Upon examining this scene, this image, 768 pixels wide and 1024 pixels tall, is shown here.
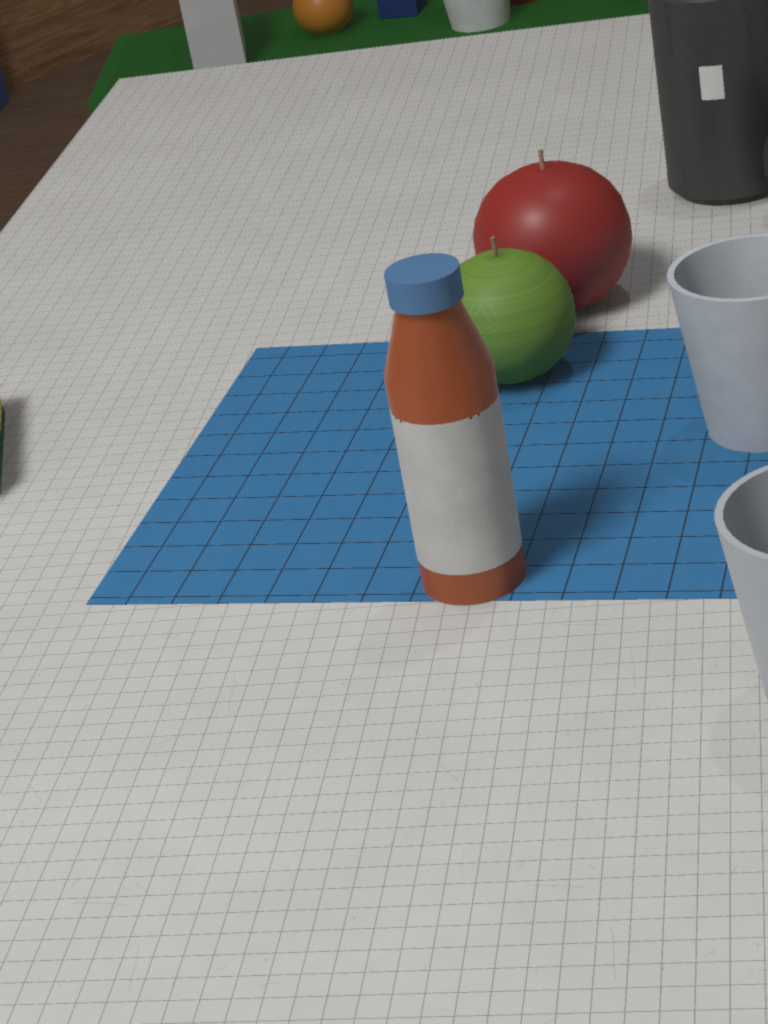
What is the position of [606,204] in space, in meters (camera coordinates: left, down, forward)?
(-0.114, -0.158, 1.076)

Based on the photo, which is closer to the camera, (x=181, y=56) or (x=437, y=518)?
(x=437, y=518)

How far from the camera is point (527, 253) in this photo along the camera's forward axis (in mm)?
1031

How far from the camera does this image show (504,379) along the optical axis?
1029mm

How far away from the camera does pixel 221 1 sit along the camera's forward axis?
2.152 metres

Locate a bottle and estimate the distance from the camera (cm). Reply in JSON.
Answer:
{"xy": [450, 437], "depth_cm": 83.3}

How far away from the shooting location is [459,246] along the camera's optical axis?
1220 millimetres

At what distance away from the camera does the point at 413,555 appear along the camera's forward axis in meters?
0.915

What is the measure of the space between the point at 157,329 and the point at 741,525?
505 millimetres

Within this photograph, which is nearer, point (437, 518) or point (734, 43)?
point (437, 518)

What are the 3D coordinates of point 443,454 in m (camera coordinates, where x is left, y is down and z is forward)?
(-0.024, -0.023, 0.837)

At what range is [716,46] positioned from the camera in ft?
3.787

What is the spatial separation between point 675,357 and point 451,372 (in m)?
0.251

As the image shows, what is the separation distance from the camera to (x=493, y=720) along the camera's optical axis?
797mm

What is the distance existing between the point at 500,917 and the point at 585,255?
461 mm

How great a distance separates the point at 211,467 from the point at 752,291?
0.893 feet

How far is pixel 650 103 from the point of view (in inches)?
54.40

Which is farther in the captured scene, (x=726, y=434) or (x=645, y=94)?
(x=645, y=94)
